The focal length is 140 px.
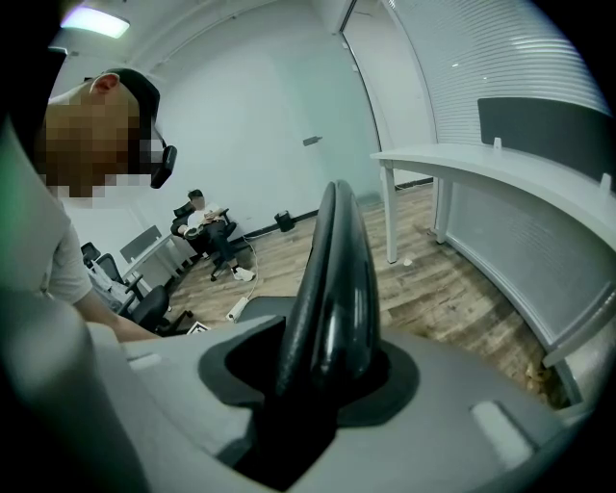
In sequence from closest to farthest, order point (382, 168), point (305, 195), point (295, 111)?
1. point (382, 168)
2. point (295, 111)
3. point (305, 195)

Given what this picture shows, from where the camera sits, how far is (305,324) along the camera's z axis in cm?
7.1

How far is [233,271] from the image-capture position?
1.43 m

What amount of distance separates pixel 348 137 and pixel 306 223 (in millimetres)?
1258

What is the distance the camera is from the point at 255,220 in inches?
84.59

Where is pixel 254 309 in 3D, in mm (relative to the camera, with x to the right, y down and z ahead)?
(-214, 260, 536)

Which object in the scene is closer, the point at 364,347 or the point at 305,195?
the point at 364,347

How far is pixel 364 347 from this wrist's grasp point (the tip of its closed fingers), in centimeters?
5.9

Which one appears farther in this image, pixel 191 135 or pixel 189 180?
pixel 189 180

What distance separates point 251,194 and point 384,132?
82.06 inches

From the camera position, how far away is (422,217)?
130.7 cm

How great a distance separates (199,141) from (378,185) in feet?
8.36

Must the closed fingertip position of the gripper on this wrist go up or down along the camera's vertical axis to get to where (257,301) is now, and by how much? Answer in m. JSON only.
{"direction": "down", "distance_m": 0.191}

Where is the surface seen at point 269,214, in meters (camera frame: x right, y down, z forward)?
(-0.565, -0.458, 2.106)

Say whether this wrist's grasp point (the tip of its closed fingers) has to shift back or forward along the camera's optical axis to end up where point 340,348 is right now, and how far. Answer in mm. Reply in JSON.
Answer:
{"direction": "back", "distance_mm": 47}

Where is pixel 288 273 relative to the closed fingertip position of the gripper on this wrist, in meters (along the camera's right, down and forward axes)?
(-0.171, 0.213, 1.197)

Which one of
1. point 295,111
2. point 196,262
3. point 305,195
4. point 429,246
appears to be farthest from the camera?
point 196,262

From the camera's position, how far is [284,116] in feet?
4.66

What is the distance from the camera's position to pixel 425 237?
1071 mm

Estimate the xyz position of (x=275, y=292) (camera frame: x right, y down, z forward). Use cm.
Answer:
(-26.7, 39.6, 116.3)

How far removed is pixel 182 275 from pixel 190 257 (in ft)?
1.45

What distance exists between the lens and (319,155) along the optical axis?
159.6 cm

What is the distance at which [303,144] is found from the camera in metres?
1.57

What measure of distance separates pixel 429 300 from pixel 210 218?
2.15m

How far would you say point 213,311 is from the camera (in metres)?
1.18

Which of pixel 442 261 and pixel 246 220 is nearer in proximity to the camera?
pixel 442 261

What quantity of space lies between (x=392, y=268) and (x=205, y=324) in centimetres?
163.8
